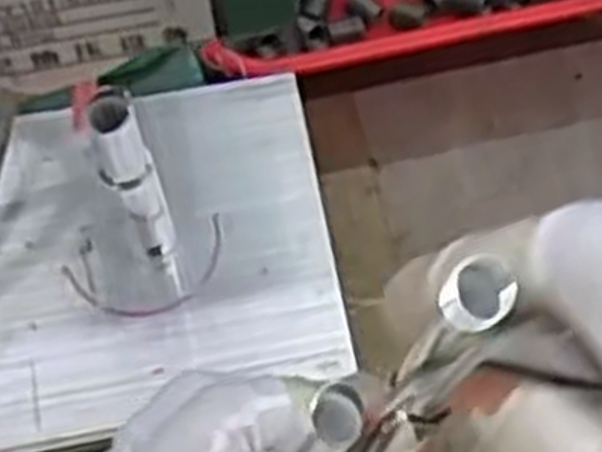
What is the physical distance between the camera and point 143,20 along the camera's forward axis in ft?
0.698

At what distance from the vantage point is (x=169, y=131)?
1.380ft

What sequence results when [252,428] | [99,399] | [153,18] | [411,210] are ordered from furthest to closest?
[411,210], [99,399], [252,428], [153,18]

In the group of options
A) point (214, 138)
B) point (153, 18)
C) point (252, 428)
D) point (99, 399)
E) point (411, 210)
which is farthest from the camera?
point (411, 210)

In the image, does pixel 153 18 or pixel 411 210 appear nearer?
pixel 153 18

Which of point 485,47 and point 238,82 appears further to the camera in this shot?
point 485,47

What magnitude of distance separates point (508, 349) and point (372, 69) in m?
0.258

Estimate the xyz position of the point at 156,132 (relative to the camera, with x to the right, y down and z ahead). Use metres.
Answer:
(-0.049, -0.032, 0.420)

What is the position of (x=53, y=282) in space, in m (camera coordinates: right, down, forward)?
(-0.078, 0.018, 0.394)

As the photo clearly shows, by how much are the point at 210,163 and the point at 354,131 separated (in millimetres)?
81

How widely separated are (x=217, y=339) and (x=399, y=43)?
15.8 centimetres

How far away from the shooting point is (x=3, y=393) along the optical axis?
37.9cm

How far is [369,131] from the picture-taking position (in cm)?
47.6

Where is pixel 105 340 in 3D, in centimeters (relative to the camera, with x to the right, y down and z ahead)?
(-6.1, 3.6, 38.6)

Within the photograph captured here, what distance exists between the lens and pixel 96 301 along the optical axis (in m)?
0.392

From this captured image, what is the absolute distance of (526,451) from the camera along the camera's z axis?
23.8cm

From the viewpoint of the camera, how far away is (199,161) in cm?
41.4

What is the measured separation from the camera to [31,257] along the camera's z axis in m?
0.400

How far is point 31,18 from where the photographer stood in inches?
8.20

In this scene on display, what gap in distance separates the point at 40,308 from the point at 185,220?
54 millimetres

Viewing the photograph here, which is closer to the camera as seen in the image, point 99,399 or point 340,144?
point 99,399

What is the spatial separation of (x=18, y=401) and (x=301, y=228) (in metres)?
0.103

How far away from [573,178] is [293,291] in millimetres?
135
